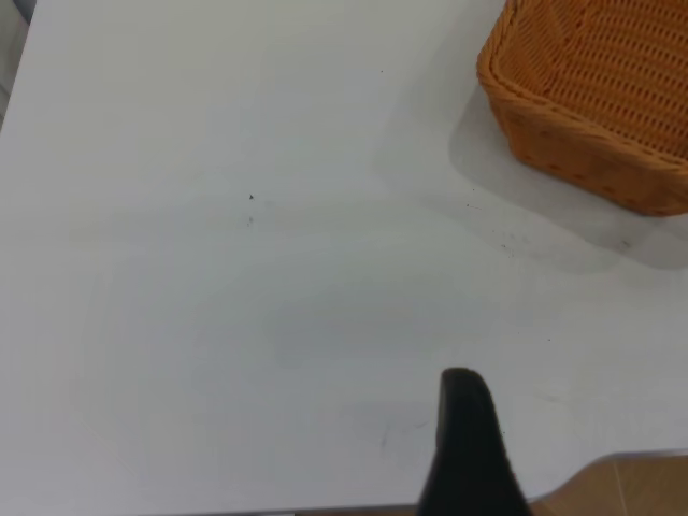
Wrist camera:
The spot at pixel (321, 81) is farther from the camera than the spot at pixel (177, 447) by 5 inches.
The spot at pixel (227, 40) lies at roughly 23 inches from the camera.
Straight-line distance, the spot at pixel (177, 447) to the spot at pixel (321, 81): 12 inches.
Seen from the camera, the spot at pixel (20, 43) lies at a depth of 25 inches.
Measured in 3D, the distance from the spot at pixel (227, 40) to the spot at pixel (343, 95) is 5 inches.
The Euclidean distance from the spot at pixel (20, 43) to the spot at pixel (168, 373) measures 15 inches.
